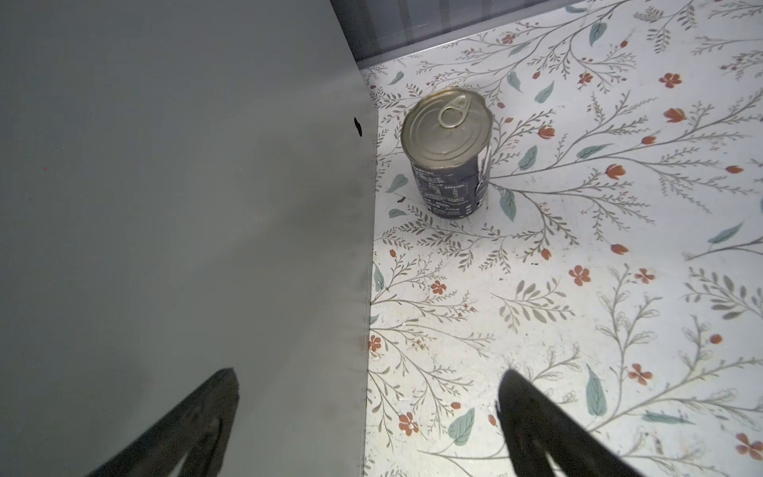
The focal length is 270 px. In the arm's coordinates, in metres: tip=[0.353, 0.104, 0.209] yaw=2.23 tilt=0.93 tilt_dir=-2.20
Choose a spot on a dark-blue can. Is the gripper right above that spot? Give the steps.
Dark-blue can: pixel (450, 165)
Where the gripper would land: (434, 366)
Gap right in the image ≈ 0.040 m
Gap up in the image ≈ 0.138 m
Image right, in the arm's axes = (cos(yaw), sin(yaw)) = (cos(2.23), sin(2.23)) = (-0.612, 0.790)
Image up, in the arm's axes = (-sin(yaw), cos(yaw)) = (-0.790, -0.612)
Move = gap right × image right + gap up × image up = 0.040 × (-0.612, 0.790) + 0.138 × (-0.790, -0.612) = (-0.134, -0.053) m
Goal = tip + move = (0.353, 0.104) + (-0.134, -0.053) = (0.219, 0.051) m
Length of the move = √((-0.134)² + (-0.053)²) = 0.144 m
Lined up (within 0.02 m)? 0.144 ≥ 0.02, so no
